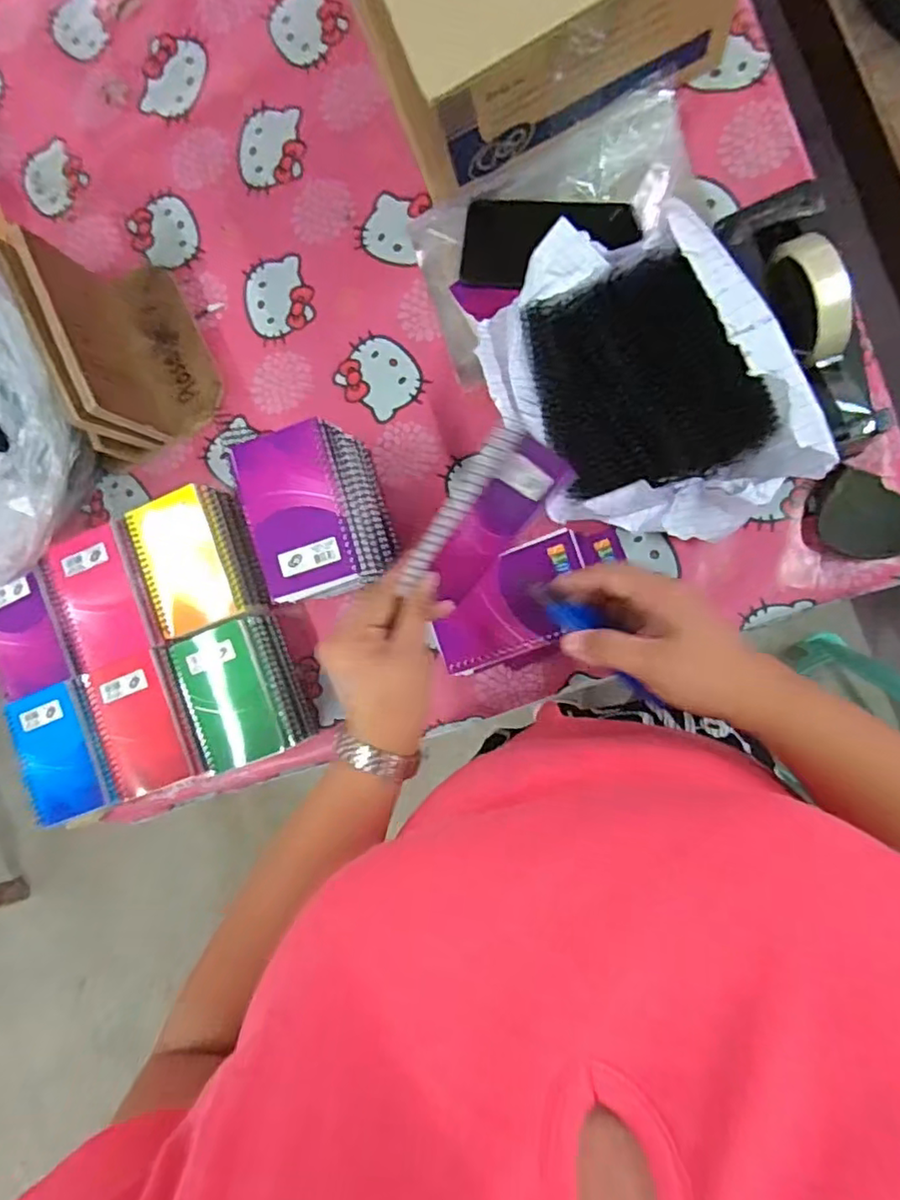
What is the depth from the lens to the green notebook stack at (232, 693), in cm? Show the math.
Opposite edges: (217, 625), (266, 758)
Actual span across the view ≈ 14.2 cm
Span in the image = √((266 − 217)² + (758 − 625)²) = 142 px
Focal length ≈ 610 px
Distance = focal length × actual span ÷ span in the image = 610 × 14.2 ÷ 142 = 61.0 cm
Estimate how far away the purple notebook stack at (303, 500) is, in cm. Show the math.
Opposite edges: (290, 426), (343, 593)
Actual span across the view ≈ 16.0 cm
Span in the image = √((343 − 290)² + (593 − 426)²) = 175 px
Distance = focal length × actual span ÷ span in the image = 610 × 16.0 ÷ 175 = 55.8 cm
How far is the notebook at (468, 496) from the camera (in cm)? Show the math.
Opposite edges: (519, 427), (401, 591)
Actual span across the view ≈ 13.7 cm
Span in the image = √((519 − 401)² + (591 − 427)²) = 202 px
Distance = focal length × actual span ÷ span in the image = 610 × 13.7 ÷ 202 = 41.4 cm
